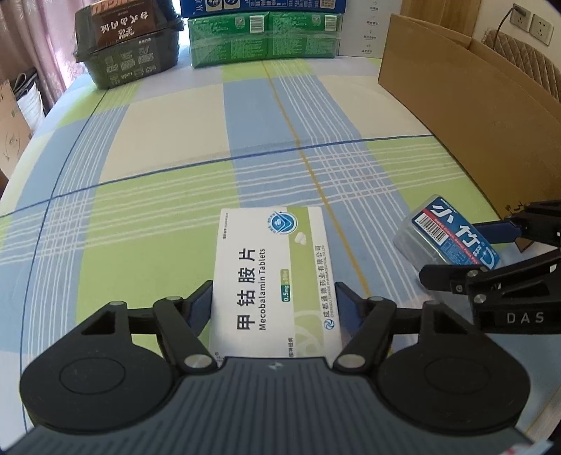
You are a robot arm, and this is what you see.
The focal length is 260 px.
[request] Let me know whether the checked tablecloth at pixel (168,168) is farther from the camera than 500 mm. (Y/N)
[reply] N.
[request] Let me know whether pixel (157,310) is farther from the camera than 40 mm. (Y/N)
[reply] Y.
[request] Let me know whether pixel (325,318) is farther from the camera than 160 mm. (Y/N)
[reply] N.
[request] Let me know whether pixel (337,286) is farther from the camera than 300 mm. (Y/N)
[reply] N.
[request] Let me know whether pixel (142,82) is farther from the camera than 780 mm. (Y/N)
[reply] N.
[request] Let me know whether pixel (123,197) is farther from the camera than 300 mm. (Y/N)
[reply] N.
